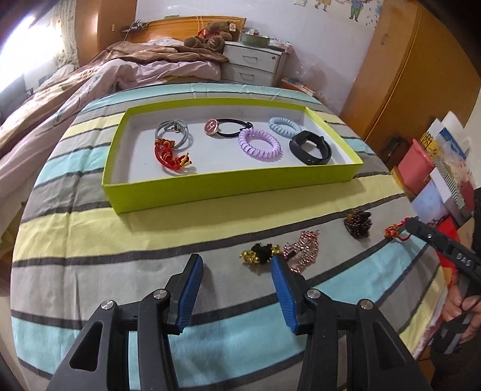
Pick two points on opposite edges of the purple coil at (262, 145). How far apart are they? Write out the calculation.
True size: about 5.2 cm
Edge pixels: (238, 135), (279, 153)
Apparent size = sqrt((279 - 238)^2 + (153 - 135)^2) = 45 px
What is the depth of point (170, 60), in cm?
73.1
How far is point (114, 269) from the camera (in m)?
0.11
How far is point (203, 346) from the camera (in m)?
0.09
